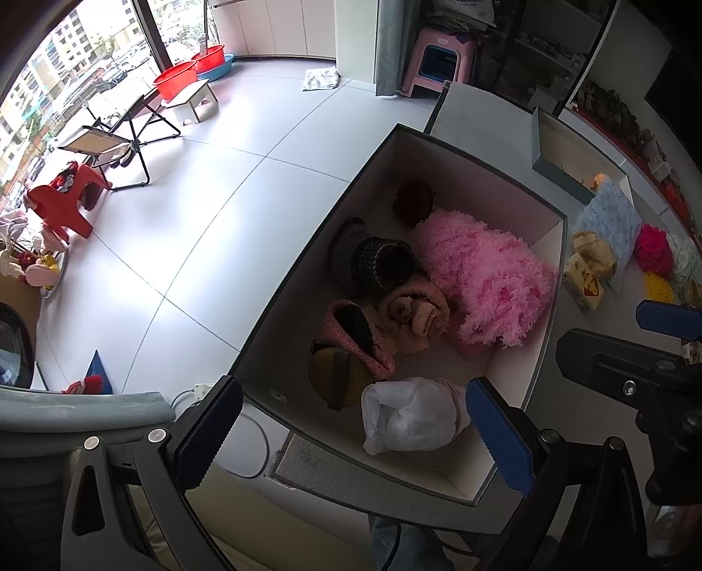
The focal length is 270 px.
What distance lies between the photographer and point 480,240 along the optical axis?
0.22 m

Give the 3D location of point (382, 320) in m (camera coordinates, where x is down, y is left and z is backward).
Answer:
(0.018, -0.026, -0.236)

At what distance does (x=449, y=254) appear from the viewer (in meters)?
0.23

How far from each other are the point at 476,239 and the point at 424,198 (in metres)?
0.08

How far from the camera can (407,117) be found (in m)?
1.12

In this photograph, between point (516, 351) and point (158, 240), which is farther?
point (158, 240)

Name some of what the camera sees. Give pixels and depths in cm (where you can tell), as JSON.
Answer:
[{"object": "dark knit hat", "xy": [382, 264], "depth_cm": 21.5}, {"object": "folding chair", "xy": [119, 145]}, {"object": "red stool", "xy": [66, 198]}, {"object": "dark-rimmed open box", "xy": [481, 167], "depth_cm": 22.1}, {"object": "rolled peach knit", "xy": [417, 312], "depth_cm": 21.6}, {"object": "white plastic bag", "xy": [413, 413], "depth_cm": 16.6}]

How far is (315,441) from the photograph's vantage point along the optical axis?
155 mm

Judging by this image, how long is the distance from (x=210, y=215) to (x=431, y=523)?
1150 millimetres

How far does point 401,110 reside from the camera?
113.8 centimetres

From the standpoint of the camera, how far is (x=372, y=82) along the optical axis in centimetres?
122.2

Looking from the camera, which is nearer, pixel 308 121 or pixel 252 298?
pixel 252 298

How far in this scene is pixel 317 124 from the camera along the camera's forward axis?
1.10 metres

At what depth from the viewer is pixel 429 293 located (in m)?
0.22

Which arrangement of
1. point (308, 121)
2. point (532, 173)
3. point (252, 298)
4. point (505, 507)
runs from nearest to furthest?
point (505, 507) < point (532, 173) < point (252, 298) < point (308, 121)

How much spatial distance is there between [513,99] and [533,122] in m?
1.29

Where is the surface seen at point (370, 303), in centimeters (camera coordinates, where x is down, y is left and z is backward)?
(0.4, -1.6, -25.1)

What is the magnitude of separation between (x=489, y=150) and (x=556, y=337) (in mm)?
306
